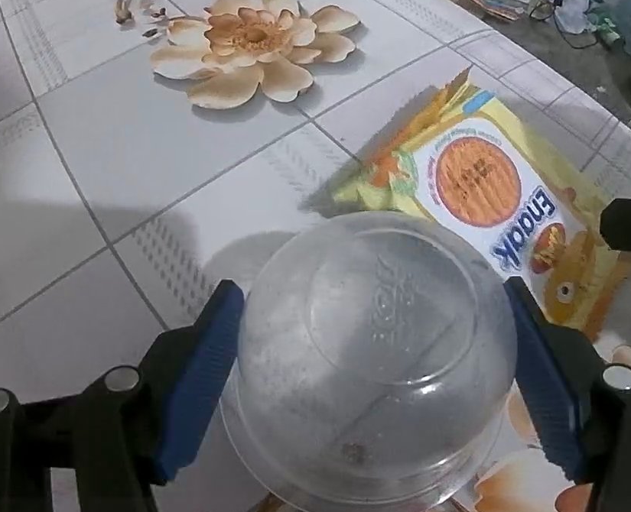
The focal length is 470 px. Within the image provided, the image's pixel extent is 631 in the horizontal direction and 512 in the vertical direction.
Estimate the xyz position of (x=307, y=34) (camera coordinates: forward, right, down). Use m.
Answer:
(0.223, -0.006, -0.113)

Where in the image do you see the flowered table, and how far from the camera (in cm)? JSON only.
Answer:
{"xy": [25, 181], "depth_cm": 16.8}

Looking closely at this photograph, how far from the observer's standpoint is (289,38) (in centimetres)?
22.0

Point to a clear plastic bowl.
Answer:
(378, 356)

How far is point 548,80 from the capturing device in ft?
0.741

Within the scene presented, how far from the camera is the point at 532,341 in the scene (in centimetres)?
9.0

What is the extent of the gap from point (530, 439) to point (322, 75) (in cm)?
17.6

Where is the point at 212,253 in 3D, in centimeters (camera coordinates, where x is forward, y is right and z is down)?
(16.0, -3.6, 0.0)

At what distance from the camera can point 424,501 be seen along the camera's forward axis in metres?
0.116

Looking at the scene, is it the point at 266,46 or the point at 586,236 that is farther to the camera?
the point at 266,46

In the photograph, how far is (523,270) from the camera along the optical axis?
0.150 meters

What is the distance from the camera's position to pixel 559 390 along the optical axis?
74 millimetres

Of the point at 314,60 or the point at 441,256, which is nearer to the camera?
the point at 441,256

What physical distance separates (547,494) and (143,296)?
0.143 metres

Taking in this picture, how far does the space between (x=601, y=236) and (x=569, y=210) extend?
1.7 centimetres

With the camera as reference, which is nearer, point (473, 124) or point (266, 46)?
point (473, 124)

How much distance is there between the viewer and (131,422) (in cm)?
7.3

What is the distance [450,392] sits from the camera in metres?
0.098

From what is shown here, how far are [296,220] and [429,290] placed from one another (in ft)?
0.242
